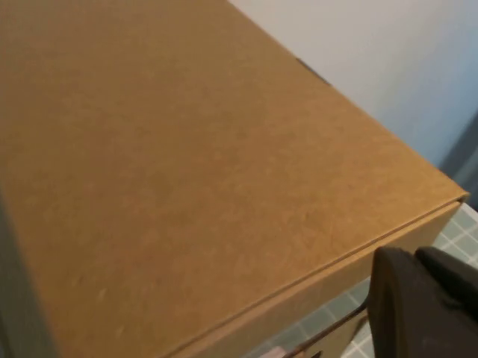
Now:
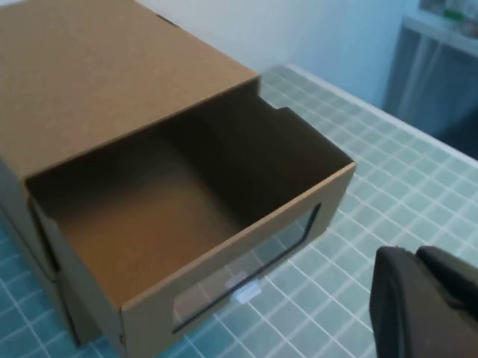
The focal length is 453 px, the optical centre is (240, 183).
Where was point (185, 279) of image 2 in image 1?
out of view
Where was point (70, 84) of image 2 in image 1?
[156, 176]
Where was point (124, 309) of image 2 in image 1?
out of view
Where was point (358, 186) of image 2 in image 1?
hidden
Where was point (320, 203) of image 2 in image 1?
out of view
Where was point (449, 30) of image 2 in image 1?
out of view
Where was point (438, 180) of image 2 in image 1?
out of view
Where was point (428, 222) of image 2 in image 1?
out of view
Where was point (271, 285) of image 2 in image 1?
out of view
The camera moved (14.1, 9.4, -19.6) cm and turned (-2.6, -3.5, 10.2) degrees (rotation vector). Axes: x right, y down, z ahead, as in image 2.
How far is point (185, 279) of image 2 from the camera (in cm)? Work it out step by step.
Match in image 1: out of view, so can't triangulate
Depth by eye ~ 35.2 cm
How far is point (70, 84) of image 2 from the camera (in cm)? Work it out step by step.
Match in image 1: (156, 176)
Lens distortion: small
With the camera's turn undone = (156, 176) rotated by (2.6, 3.5, -10.2) degrees = (182, 168)
Parallax in x = 182 - 70 = 112 px
Pixels from centre = 182 - 240 = -58 px
Depth = (focal length * move right - pixels from centre * move ahead) / parallax = (453 * 14.1 - (-58) * (-19.6)) / 112 = (6387.3 - 1136.8) / 112 = 5250.5 / 112 = 46.9 cm
